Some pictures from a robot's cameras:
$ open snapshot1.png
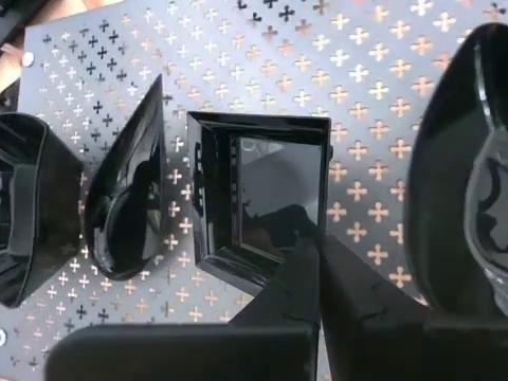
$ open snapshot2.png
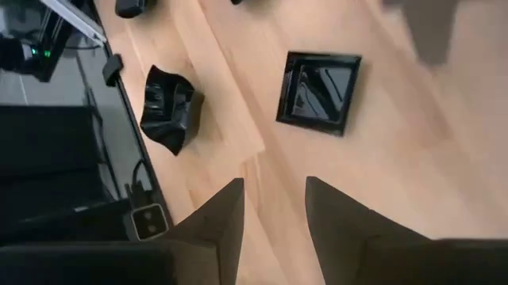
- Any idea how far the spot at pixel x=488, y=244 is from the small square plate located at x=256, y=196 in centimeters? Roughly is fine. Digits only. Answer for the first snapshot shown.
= 8
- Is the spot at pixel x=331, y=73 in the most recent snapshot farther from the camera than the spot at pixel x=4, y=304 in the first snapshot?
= Yep.
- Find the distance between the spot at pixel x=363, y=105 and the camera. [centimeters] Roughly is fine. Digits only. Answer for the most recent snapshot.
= 21
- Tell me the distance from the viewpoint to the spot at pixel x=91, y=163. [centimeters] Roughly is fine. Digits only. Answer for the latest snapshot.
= 213
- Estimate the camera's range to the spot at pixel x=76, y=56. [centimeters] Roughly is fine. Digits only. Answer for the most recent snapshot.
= 238
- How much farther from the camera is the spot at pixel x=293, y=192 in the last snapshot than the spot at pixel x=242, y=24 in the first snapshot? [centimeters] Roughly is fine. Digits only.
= 9
